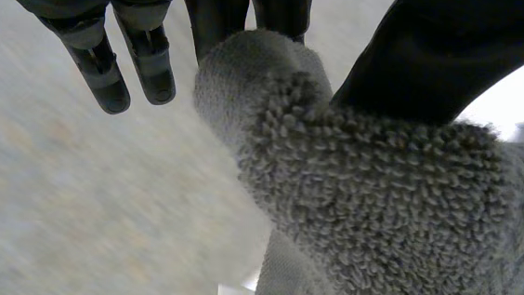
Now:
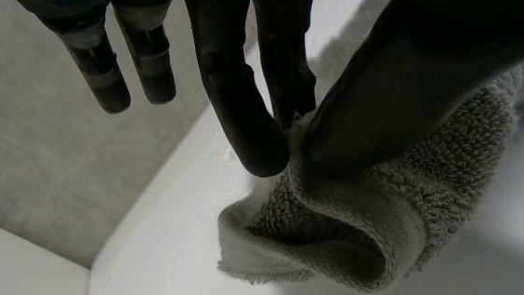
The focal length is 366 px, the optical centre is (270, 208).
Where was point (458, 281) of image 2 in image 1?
out of view
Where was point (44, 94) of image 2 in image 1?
[99, 250]
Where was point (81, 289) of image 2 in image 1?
out of view
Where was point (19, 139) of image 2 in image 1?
[62, 287]
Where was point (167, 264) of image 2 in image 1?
out of view
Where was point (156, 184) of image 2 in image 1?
out of view
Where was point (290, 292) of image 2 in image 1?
out of view
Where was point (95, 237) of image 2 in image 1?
out of view
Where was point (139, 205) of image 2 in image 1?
out of view
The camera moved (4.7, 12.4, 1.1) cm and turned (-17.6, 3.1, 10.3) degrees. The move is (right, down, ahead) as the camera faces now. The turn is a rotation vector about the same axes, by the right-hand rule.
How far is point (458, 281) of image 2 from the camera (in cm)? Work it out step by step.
Same point in image 1: out of view, so can't triangulate
Depth by eye ~ 16.1 cm
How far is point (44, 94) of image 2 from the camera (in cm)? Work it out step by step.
Same point in image 1: (99, 250)
Lens distortion: small
With the camera's turn undone = (99, 250) rotated by (17.6, -3.1, -10.3) degrees = (75, 170)
Shift in y = 170 - 94 = 76 px
Pixels from centre = 170 - 208 = -38 px
Depth = (focal length * move down - pixels from centre * move ahead) / shift = (366 * 12.4 - (-38) * 1.1) / 76 = (4538.4 - (-41.8)) / 76 = 4580.2 / 76 = 60.3 cm
